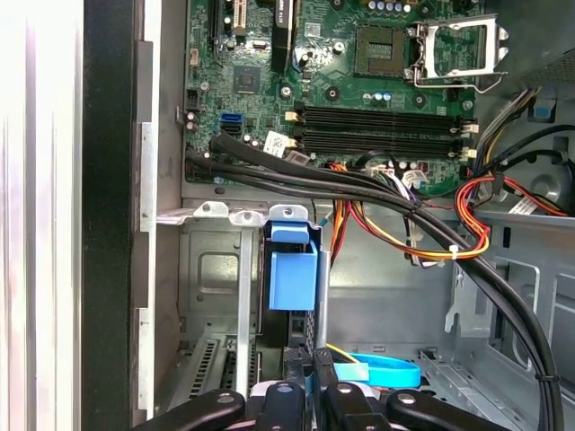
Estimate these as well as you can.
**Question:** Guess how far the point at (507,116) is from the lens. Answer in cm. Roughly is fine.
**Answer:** 30 centimetres

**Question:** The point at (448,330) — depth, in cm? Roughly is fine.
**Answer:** 27 centimetres

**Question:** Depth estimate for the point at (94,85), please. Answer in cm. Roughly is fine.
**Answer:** 13 centimetres

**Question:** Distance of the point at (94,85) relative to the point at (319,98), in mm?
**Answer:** 196 millimetres

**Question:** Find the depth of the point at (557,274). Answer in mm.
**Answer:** 214 millimetres

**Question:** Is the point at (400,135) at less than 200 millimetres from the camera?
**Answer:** No

